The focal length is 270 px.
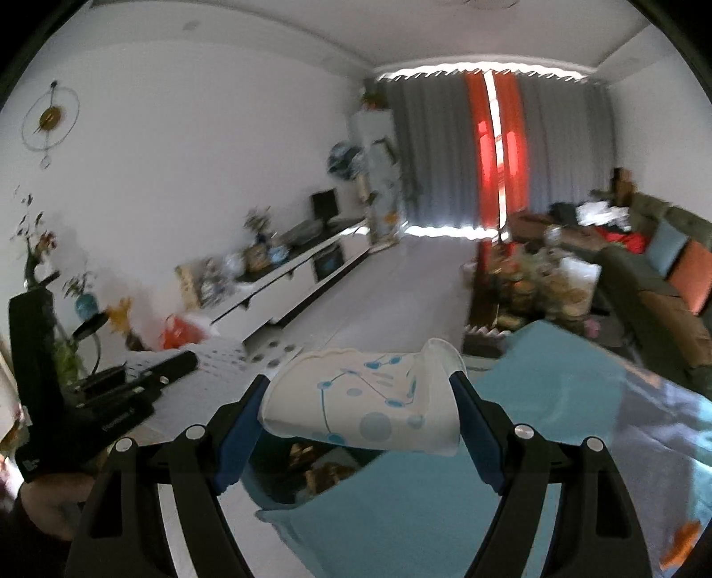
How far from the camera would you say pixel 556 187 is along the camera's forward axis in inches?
100.57

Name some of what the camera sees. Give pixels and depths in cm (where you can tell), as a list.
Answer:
- blue-lined bin [305,472]
- crushed paper cup [365,400]: 9.4 cm

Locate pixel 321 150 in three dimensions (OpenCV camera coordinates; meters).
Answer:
(-0.404, -1.743, 2.647)

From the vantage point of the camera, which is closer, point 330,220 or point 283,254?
point 283,254

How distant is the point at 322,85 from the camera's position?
7.892 feet

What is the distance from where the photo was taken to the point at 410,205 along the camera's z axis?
3593 mm

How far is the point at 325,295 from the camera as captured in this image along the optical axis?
7.846 feet

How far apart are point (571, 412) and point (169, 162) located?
2.111m

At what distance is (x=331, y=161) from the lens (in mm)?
2825

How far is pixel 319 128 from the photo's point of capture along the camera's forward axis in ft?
8.280

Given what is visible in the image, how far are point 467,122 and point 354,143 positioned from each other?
4.958 ft

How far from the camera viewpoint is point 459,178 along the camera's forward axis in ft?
10.346

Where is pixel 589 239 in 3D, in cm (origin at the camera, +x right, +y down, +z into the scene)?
(194.2, -58.1, 163.4)

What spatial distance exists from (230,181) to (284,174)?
0.626 meters

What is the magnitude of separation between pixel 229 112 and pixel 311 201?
128.0 cm

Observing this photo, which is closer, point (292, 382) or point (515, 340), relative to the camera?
point (292, 382)

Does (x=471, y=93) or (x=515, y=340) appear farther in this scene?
(x=471, y=93)

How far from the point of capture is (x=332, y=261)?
8.065 ft
